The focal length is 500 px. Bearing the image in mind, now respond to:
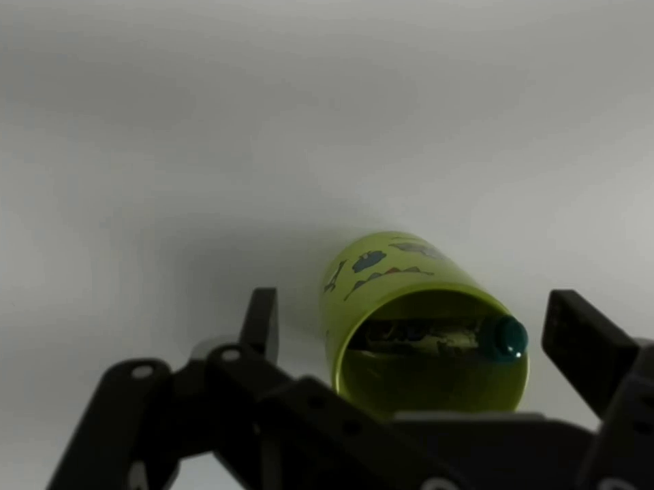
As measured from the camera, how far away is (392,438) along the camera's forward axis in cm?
8.0

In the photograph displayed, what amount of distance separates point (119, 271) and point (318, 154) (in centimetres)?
13.0

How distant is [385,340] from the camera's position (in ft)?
0.831

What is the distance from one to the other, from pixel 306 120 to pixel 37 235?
161 millimetres

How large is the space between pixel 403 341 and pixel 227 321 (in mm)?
109

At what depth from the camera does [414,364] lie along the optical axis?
27.3 centimetres

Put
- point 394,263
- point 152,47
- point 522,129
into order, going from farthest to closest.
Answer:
point 522,129
point 152,47
point 394,263

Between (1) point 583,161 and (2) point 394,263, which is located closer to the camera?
(2) point 394,263

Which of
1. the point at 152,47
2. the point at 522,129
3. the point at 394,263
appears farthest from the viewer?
the point at 522,129

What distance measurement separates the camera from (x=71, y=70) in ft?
0.829

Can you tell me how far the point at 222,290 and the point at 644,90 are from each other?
0.262 m

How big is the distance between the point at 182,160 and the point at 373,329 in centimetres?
13.7

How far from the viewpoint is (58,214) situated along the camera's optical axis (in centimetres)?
27.1

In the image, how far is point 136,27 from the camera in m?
0.250

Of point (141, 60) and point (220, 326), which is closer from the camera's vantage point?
point (141, 60)

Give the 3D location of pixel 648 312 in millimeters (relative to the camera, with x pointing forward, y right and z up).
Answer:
(317, 202, -43)

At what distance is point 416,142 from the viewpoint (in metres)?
0.277

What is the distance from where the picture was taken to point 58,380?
29.6cm

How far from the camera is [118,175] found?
0.268 m

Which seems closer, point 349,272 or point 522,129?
point 349,272

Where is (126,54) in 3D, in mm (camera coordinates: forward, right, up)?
(253, -102, 97)

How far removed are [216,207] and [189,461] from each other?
0.168m

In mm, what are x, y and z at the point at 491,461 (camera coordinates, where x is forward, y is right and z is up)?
(86, 28, -37)
